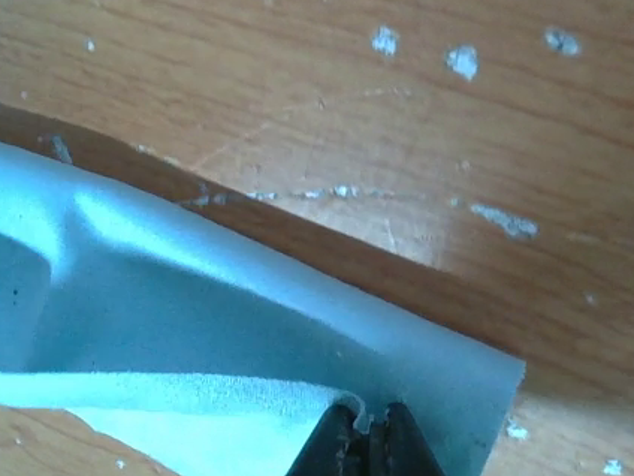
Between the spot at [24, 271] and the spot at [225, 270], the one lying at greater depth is the spot at [24, 271].
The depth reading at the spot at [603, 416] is 0.093 m.
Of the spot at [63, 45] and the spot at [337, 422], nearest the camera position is the spot at [337, 422].
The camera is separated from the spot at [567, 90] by 0.078 m.
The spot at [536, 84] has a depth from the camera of 0.079 m.
